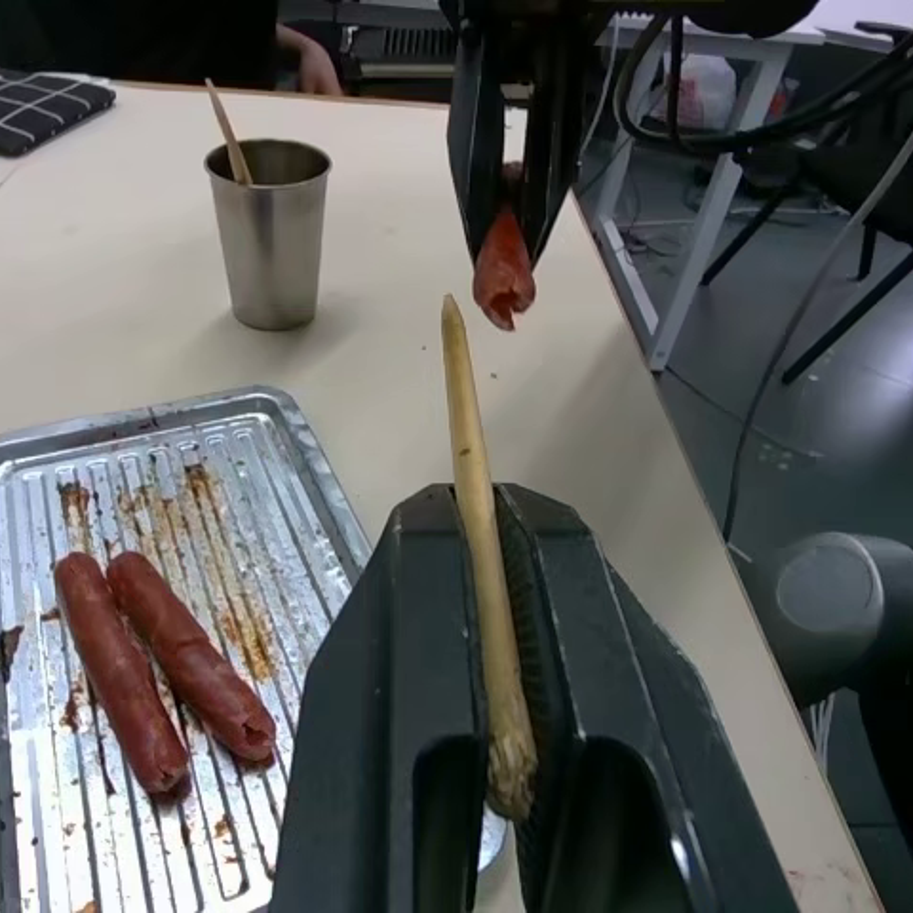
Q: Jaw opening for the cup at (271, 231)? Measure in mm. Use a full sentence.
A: Width-wise, the cup at (271, 231) comes in at 50 mm.
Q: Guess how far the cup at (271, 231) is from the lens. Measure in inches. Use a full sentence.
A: The cup at (271, 231) is at a depth of 14.7 in.
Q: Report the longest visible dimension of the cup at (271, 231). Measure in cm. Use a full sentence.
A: Physically, the cup at (271, 231) is about 9.8 cm in length.
